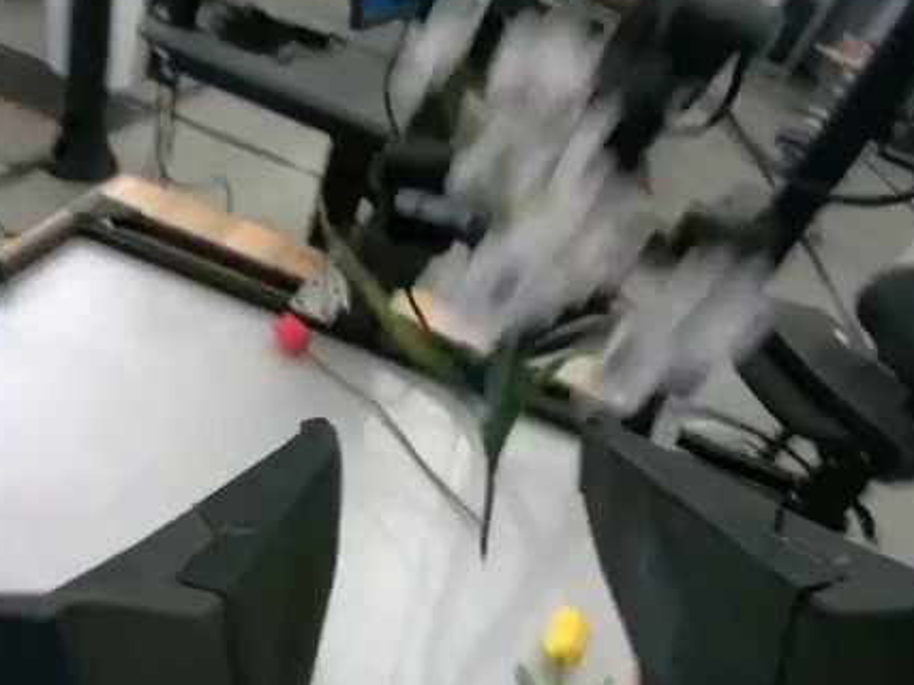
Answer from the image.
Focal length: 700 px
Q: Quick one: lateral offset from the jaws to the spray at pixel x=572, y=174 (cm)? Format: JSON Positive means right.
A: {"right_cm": 6.6}
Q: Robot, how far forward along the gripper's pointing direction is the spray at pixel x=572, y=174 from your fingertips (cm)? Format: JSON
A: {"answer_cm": 22.7}
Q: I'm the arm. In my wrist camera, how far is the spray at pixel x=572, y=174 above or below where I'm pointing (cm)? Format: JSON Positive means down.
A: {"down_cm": -1.4}
